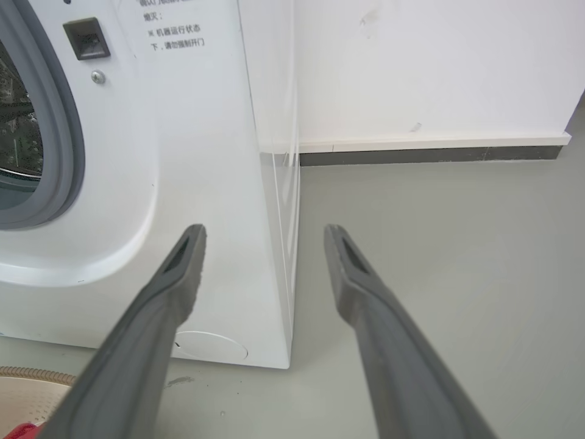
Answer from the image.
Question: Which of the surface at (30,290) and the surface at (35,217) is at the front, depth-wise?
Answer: Closer: the surface at (35,217)

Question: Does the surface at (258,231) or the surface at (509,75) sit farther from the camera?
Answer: The surface at (509,75), it's more distant.

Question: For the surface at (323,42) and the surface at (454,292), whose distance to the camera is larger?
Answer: The surface at (323,42), I'd say.

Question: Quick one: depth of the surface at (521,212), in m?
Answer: That's 0.714 m.

